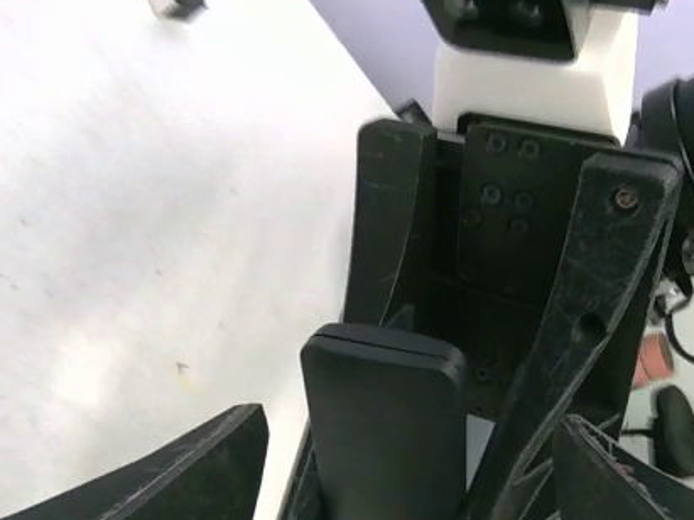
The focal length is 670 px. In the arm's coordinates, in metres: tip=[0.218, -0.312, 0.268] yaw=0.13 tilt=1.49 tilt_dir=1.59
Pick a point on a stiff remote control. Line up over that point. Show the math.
Stiff remote control: pixel (382, 387)
Going straight down, the gripper lands at: (406, 425)
Offset right in the picture ≈ -0.007 m
Offset up in the picture ≈ 0.007 m
Picture right, in the arm's axes = (cos(yaw), sin(yaw)) = (cos(0.13), sin(0.13)) = (0.992, 0.130)
Picture up, in the arm's axes = (-sin(yaw), cos(yaw)) = (-0.130, 0.992)
Move = offset right * picture right + offset up * picture up = -0.007 * (0.992, 0.130) + 0.007 * (-0.130, 0.992) = (-0.008, 0.006) m
New position = tip + move = (0.218, -0.312) + (-0.008, 0.006) = (0.210, -0.306) m
Distance to move = sqrt((-0.008)^2 + 0.006^2) = 0.010 m
Already lined up (within 0.02 m)? 0.010 < 0.02, so yes
